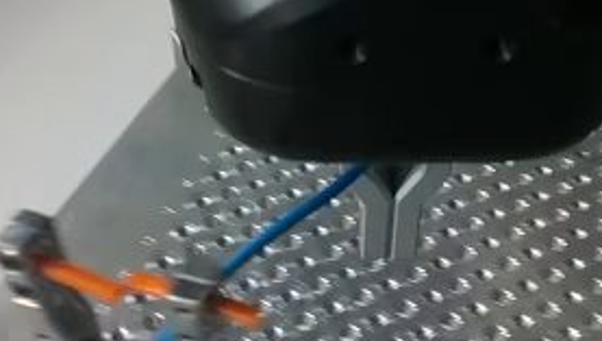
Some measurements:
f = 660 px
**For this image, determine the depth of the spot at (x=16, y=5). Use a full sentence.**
Looking through the camera, the spot at (x=16, y=5) is about 49.7 centimetres away.

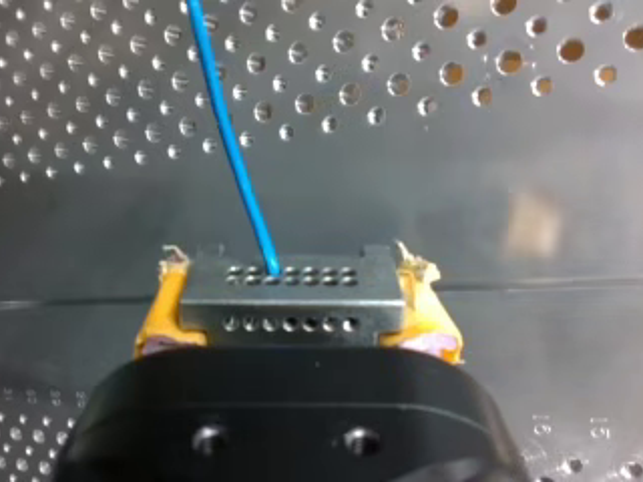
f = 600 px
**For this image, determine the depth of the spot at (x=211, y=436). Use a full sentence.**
Looking through the camera, the spot at (x=211, y=436) is about 7.3 centimetres away.

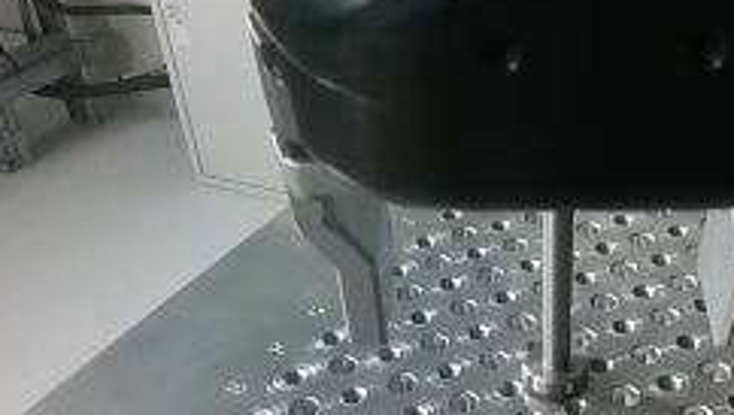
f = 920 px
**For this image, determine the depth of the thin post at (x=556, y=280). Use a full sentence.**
Looking through the camera, the thin post at (x=556, y=280) is about 23.8 centimetres away.

